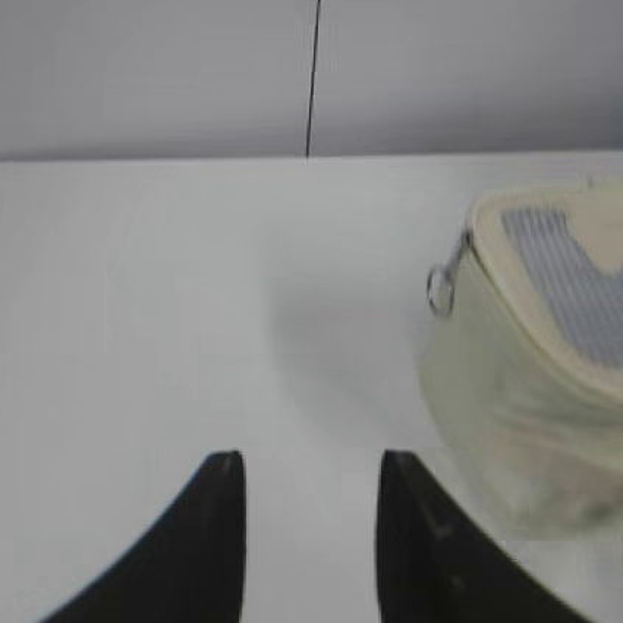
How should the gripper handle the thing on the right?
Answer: Grip it gently by an edge so its soft sides don't get crushed.
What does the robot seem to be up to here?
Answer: Possibly reaching toward the item on the table
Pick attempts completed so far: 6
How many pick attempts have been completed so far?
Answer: 6 pick attempts
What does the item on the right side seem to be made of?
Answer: Soft fabric, with mesh-like material on top
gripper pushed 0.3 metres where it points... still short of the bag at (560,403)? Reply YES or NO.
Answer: NO
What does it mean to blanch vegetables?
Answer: Boil briefly, then cool in ice water
